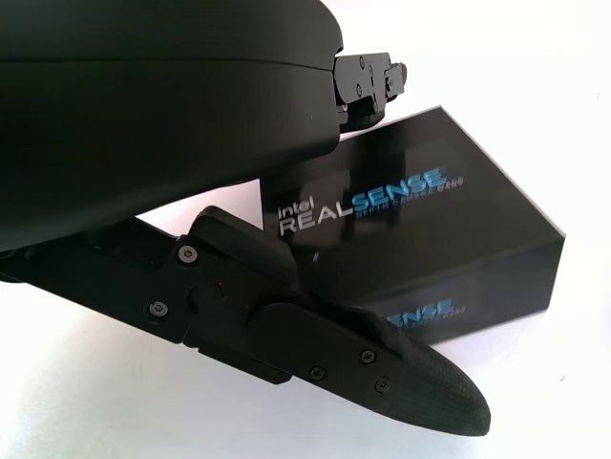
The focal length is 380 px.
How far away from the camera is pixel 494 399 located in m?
0.123

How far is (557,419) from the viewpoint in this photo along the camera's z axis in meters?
0.115

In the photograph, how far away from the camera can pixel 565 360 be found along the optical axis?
124mm

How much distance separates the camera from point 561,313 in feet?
0.439

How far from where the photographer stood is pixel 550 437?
0.113 meters

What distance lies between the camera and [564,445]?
111 mm

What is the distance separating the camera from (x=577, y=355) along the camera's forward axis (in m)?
0.124

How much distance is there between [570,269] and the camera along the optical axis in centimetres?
14.2

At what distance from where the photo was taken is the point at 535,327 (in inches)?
5.25
